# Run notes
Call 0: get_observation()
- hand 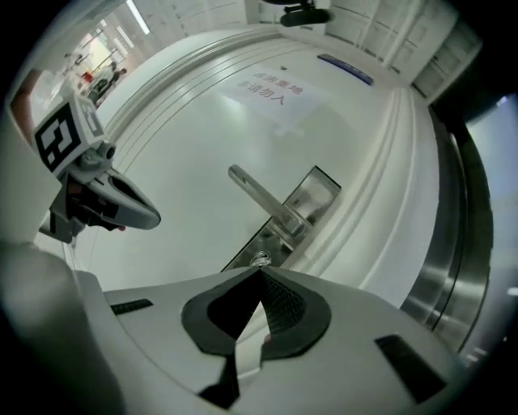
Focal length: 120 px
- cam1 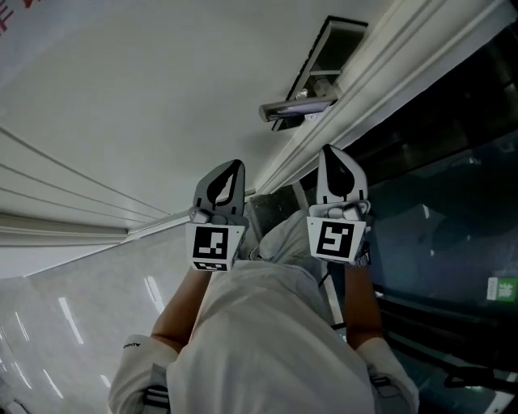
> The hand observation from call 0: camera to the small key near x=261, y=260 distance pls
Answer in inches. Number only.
8.1
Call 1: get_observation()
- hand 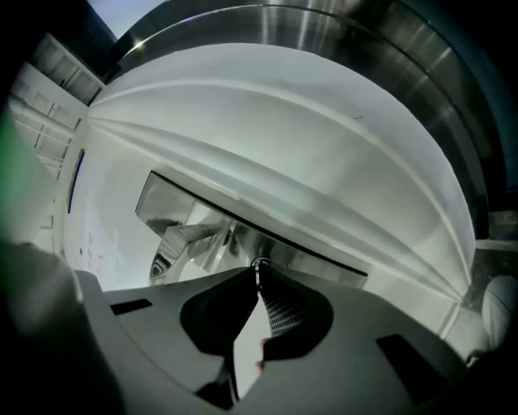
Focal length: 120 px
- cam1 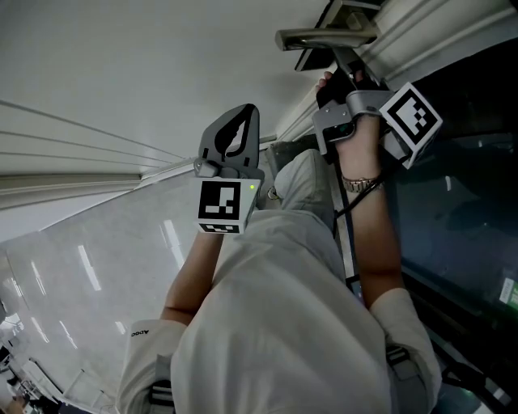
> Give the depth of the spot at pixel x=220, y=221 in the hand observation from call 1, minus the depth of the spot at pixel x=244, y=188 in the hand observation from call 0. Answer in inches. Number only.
-2.0
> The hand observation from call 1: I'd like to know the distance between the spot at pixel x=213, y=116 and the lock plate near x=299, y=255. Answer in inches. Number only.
6.5
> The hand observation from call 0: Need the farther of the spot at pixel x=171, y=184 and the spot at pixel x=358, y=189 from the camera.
spot at pixel x=171, y=184
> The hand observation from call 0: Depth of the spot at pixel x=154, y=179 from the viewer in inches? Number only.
10.3
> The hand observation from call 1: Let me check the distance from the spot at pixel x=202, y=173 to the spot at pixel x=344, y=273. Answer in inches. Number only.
7.4
